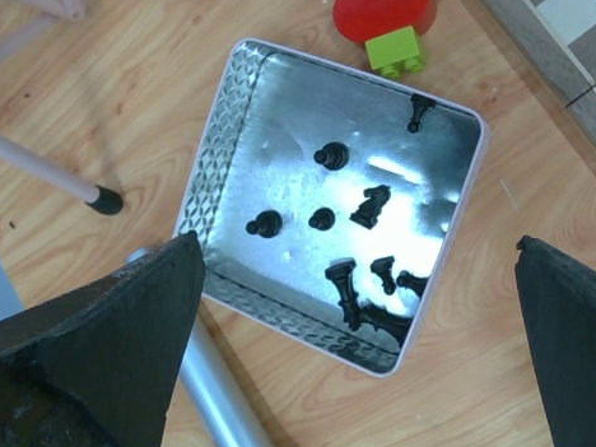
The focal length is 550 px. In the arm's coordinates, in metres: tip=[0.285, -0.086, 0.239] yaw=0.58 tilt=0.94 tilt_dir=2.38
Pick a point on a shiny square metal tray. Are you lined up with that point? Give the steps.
Shiny square metal tray: at (241, 126)
Going straight down, the gripper lands at: (453, 217)
Offset right in the image ~ -0.159 m
Offset up in the image ~ 0.061 m
Image right, in the arm's axes = (cos(yaw), sin(yaw)) = (cos(0.58), sin(0.58)) = (0.836, 0.548)
Image up, in the arm's axes = (-sin(yaw), cos(yaw)) = (-0.548, 0.836)
Move = offset right * image right + offset up * image up = -0.159 * (0.836, 0.548) + 0.061 * (-0.548, 0.836) = (-0.166, -0.036) m
New position = tip + move = (0.285, -0.086) + (-0.166, -0.036) = (0.119, -0.122) m
Distance to move = sqrt((-0.166)**2 + (-0.036)**2) = 0.170 m
Lined up (within 0.02 m)? 0.170 >= 0.02, so no
